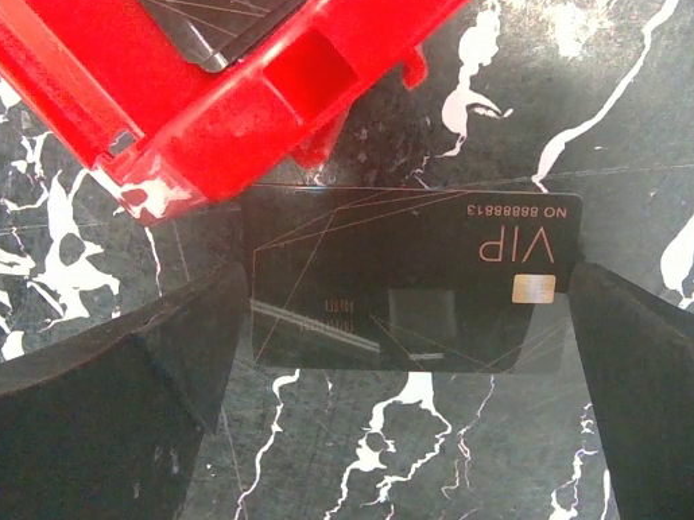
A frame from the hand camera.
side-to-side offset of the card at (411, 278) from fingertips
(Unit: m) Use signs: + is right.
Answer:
+0.001
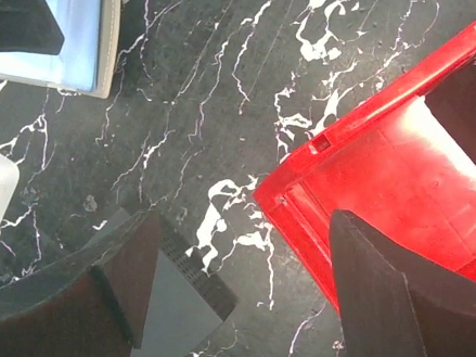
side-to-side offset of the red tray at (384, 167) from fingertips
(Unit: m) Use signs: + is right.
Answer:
+0.086
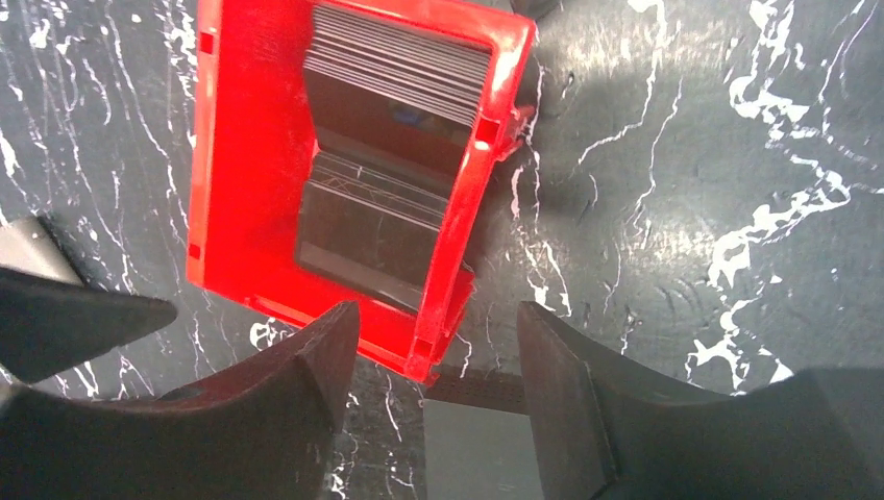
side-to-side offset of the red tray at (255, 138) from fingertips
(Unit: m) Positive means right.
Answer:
-0.081
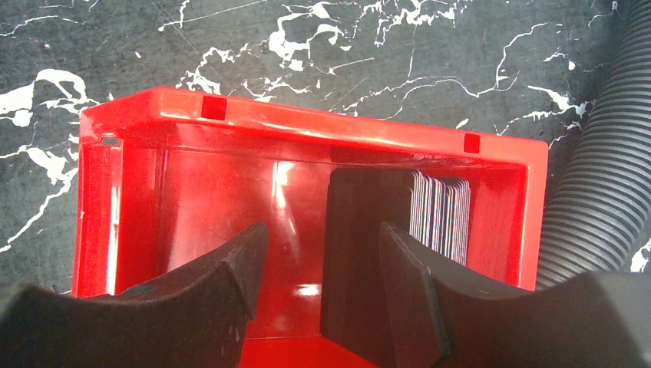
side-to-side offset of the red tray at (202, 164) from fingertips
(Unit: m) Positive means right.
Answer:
-0.061
